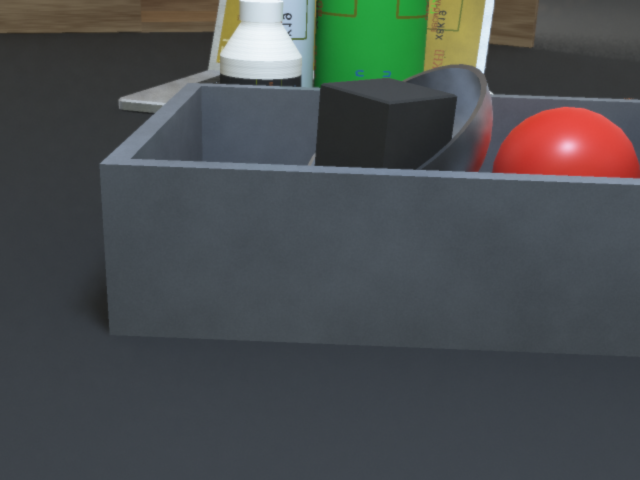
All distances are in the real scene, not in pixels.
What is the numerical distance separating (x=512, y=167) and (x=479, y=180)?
11.7 centimetres

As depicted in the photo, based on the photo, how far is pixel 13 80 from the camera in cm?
93.7

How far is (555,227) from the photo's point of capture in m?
0.328

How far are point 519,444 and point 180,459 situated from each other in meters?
0.115

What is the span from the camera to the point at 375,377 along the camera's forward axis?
323 millimetres

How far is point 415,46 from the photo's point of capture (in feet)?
2.051

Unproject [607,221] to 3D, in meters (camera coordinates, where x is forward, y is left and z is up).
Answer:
(0.327, -0.115, 0.007)

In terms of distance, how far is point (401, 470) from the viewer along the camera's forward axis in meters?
0.266

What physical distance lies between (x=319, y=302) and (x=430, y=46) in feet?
2.087

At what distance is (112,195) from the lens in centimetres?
32.8

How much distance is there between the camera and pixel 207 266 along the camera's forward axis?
33.8 cm

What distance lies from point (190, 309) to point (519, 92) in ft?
2.382

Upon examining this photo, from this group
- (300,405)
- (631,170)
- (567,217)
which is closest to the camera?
(300,405)

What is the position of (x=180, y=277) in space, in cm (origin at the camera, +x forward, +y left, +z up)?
(34.0, 5.8, -1.6)

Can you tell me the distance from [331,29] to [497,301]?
34.1 cm

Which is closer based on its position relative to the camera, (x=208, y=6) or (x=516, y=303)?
(x=516, y=303)

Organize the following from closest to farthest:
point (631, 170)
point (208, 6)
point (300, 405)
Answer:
1. point (300, 405)
2. point (631, 170)
3. point (208, 6)

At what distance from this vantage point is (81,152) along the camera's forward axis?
0.639 metres

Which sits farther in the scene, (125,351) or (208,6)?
(208,6)

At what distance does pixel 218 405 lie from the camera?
300 millimetres

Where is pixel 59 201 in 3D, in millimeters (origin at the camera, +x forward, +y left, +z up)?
(521, 165, 24)

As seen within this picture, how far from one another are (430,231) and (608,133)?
5.85 inches
